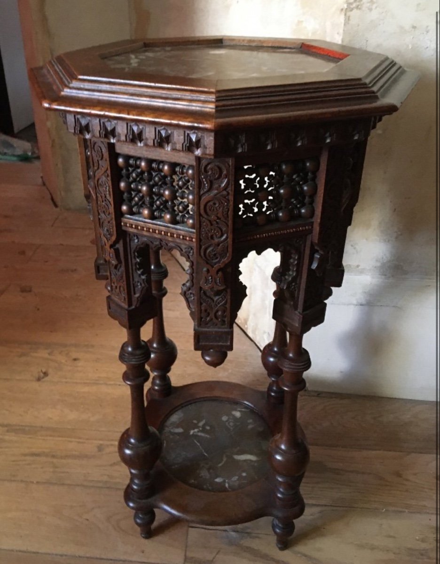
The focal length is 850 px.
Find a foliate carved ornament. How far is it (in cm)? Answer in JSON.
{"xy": [214, 245], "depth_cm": 113.7}
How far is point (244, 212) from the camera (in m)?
1.141
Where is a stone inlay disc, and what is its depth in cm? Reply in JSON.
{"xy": [215, 445], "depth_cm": 156.6}
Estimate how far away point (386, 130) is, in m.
1.537
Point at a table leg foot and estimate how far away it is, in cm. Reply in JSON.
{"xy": [138, 434], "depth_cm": 139.4}
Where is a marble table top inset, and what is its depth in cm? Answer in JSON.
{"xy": [219, 62], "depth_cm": 126.6}
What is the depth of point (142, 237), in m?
1.193
